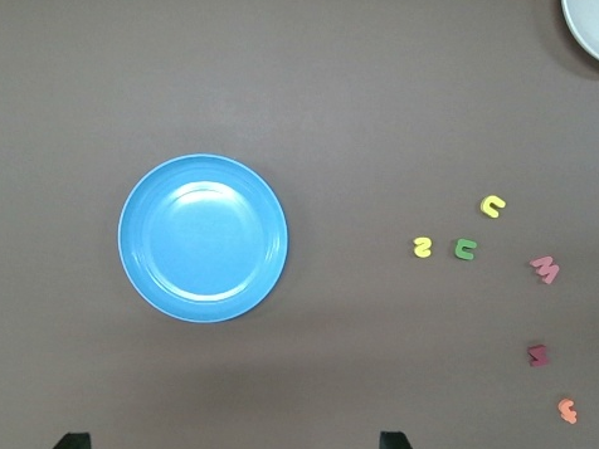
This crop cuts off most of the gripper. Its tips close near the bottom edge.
The axial distance from the jaws to the blue plate at column 201, row 221 is 43 centimetres.
The alignment correction needed for the blue plate at column 201, row 221 in the gripper's own frame is 7 centimetres left and 7 centimetres up.
